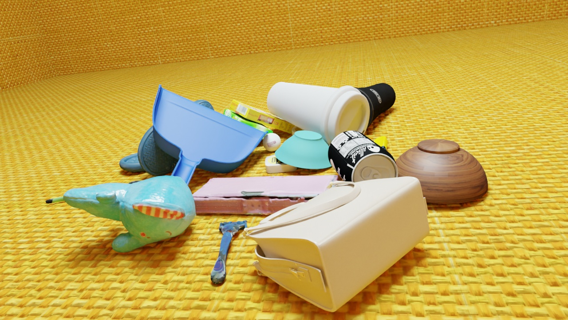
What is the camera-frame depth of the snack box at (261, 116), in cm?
97.4
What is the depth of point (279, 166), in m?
0.800
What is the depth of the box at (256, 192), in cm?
66.6
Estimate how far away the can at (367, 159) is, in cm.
66.2
